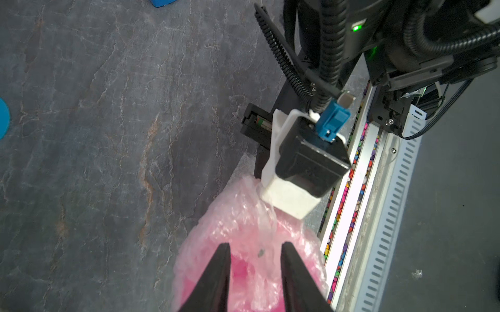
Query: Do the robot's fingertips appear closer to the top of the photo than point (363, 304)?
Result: Yes
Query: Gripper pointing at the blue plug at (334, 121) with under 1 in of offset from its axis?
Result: No
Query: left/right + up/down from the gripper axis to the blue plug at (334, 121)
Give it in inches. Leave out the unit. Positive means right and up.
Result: (1.7, 2.4)
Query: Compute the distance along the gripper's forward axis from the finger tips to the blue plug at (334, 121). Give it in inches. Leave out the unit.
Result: 1.0
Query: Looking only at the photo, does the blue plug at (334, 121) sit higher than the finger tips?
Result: Yes
